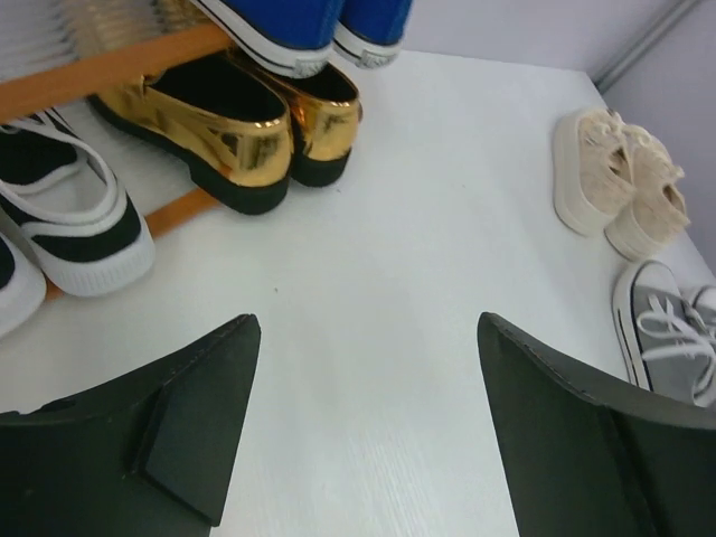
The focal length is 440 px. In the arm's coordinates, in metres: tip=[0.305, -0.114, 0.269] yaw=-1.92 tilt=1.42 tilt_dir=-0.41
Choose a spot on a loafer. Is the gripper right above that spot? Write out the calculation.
Loafer: at (324, 100)
Going straight down, the gripper lands at: (261, 443)
Offset right in the picture ≈ 0.002 m
Offset up in the picture ≈ 0.259 m
Picture right, in the arm's axes = (cos(yaw), sin(yaw)) = (cos(-1.92), sin(-1.92)) = (-0.342, -0.940)
Picture up, in the arm's axes = (-sin(yaw), cos(yaw)) = (0.940, -0.342)
Move = offset right · picture right + offset up · picture up = 0.002 · (-0.342, -0.940) + 0.259 · (0.940, -0.342) = (0.243, -0.090) m
Target = tip + move = (0.305, -0.114) + (0.243, -0.090) = (0.548, -0.204) m
Length of the move = √(0.243² + (-0.090)²) = 0.259 m
Lined up (within 0.02 m)? 0.259 ≥ 0.02, so no
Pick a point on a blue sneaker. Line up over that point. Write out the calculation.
Blue sneaker: at (371, 27)
Going straight down, the gripper lands at: (261, 443)
Offset right in the picture ≈ 0.020 m
Offset up in the picture ≈ 0.265 m
Picture right, in the arm's axes = (cos(yaw), sin(yaw)) = (cos(-1.92), sin(-1.92)) = (-0.342, -0.940)
Picture up, in the arm's axes = (-sin(yaw), cos(yaw)) = (0.940, -0.342)
Move = offset right · picture right + offset up · picture up = 0.020 · (-0.342, -0.940) + 0.265 · (0.940, -0.342) = (0.242, -0.109) m
Target = tip + move = (0.305, -0.114) + (0.242, -0.109) = (0.547, -0.223) m
Length of the move = √(0.242² + (-0.109)²) = 0.265 m
Lined up before the move (within 0.02 m)? 0.265 ≥ 0.02, so no
